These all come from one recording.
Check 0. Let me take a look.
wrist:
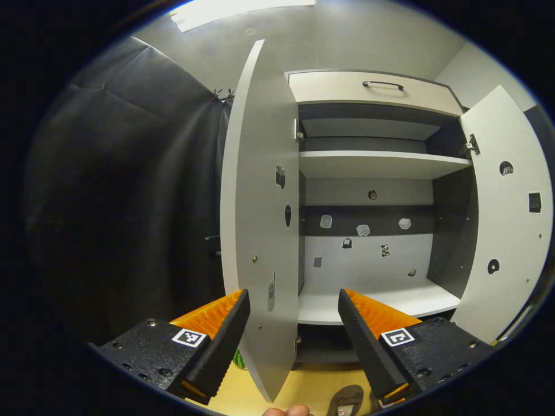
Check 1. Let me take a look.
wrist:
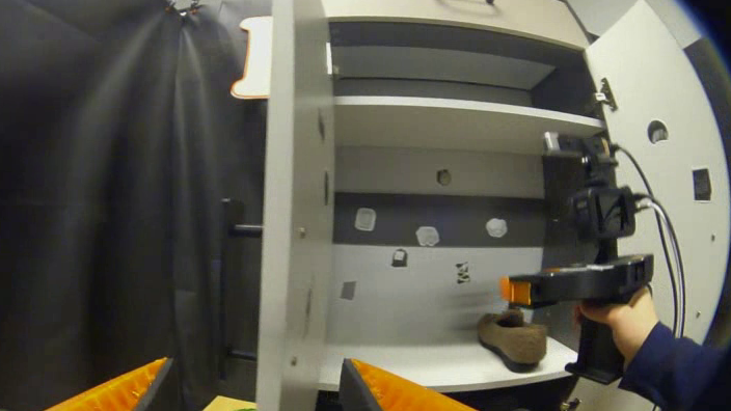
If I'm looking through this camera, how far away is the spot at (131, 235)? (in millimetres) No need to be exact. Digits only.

543

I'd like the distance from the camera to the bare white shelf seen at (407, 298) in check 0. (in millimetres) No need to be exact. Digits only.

386

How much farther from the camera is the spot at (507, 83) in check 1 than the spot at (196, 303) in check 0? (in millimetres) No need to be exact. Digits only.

127

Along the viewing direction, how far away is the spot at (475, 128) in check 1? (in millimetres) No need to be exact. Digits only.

546

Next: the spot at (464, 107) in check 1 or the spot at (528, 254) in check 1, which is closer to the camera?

spot at (464, 107) in check 1

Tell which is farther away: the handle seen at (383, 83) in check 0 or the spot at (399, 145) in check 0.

spot at (399, 145) in check 0

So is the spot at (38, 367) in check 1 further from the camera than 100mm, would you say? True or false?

True

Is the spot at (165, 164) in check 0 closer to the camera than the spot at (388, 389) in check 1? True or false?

False

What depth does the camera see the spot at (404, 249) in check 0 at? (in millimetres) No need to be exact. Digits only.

531

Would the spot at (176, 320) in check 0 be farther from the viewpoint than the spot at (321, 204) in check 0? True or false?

False

